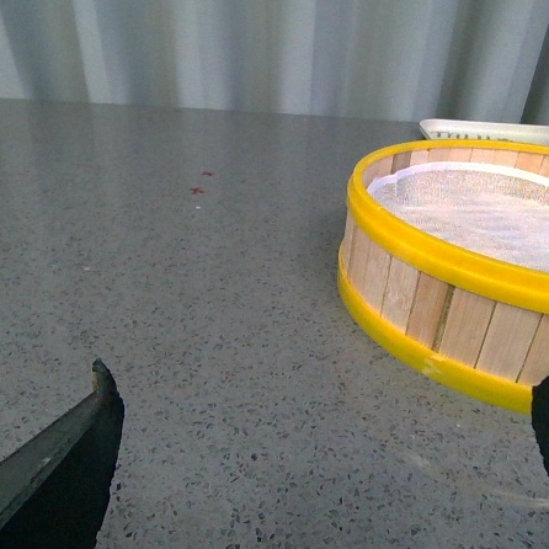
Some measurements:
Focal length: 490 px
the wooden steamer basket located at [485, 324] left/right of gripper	right
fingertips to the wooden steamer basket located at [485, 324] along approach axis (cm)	9.6
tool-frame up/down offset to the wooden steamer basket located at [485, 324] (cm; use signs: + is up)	-4.4
